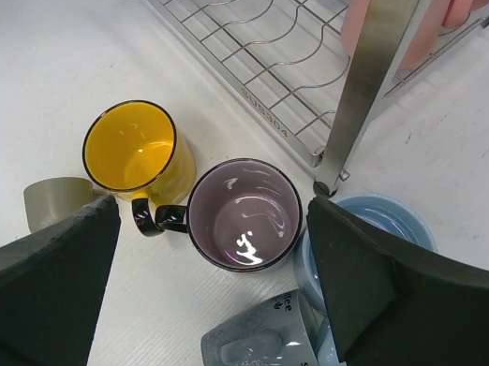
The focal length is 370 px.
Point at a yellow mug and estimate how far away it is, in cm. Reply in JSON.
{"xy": [137, 156], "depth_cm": 40.2}
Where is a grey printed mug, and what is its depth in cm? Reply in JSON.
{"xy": [266, 345], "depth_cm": 26.3}
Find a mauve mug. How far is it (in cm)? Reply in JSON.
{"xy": [241, 217], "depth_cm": 35.3}
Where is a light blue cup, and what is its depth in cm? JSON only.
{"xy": [385, 212], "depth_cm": 26.9}
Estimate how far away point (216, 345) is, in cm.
28.6
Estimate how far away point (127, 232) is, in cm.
38.3
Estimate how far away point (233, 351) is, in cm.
27.3
